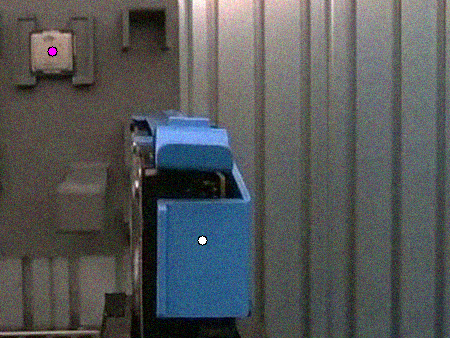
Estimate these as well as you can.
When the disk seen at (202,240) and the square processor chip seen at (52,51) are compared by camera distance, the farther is the square processor chip.
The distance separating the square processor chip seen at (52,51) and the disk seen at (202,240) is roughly 370 mm.
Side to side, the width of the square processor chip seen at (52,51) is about 34 mm.
